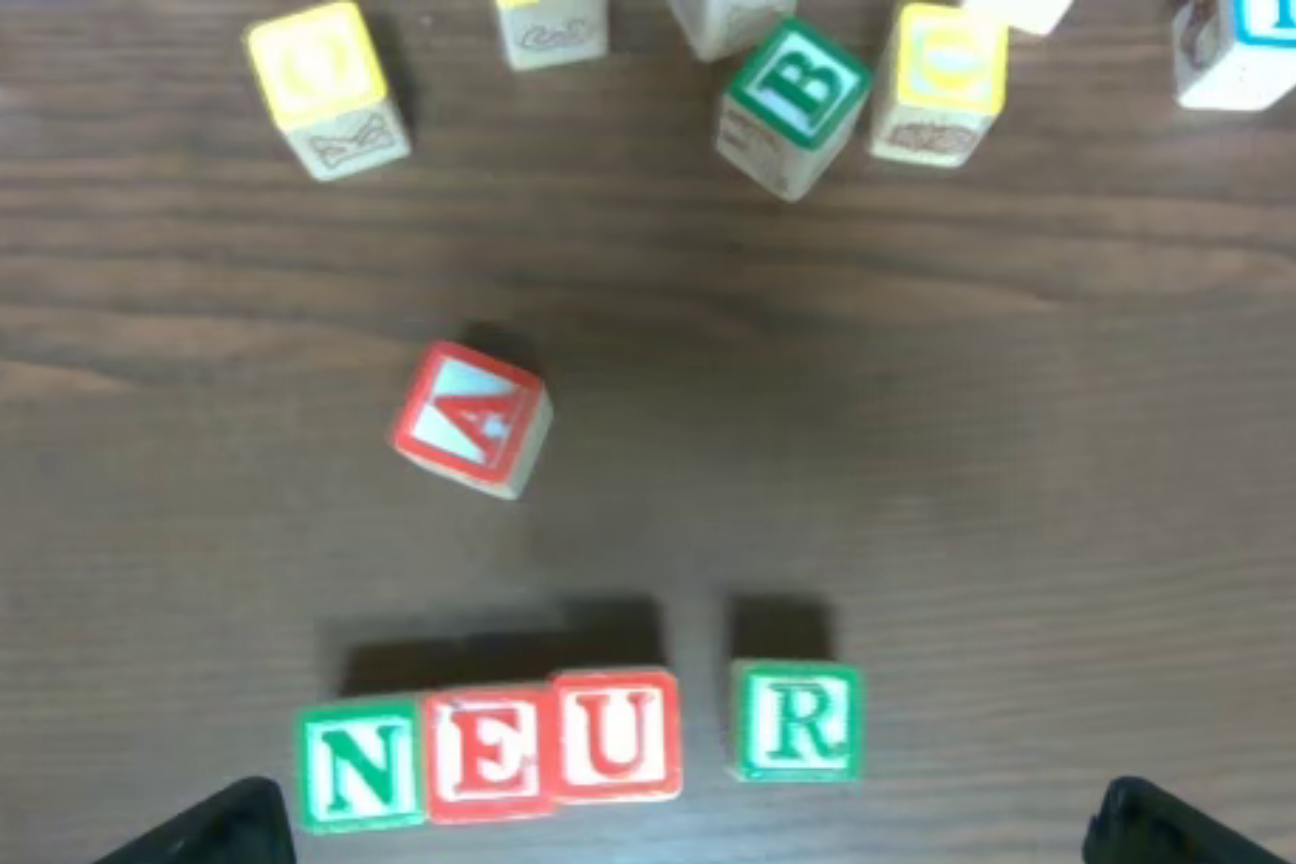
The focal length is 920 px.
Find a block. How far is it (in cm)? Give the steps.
Position in the image: (314, 57)
Opposite edges: (272, 112), (383, 70)
Span in the image = sqrt((383 - 272)^2 + (112 - 70)^2) = 119 px
Actual span ≈ 3.0 cm
Distance from the camera = focal length * actual span / span in the image = 920 * 3.0 / 119 = 23.2 cm
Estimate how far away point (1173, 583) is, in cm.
26.4
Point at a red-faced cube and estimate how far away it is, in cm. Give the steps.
Position in the image: (614, 704)
Opposite edges: (616, 670), (616, 800)
Span in the image = 800 - 670 = 130 px
Actual span ≈ 3.1 cm
Distance from the camera = focal length * actual span / span in the image = 920 * 3.1 / 130 = 21.9 cm
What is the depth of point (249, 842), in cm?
9.0
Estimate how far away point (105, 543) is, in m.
0.25
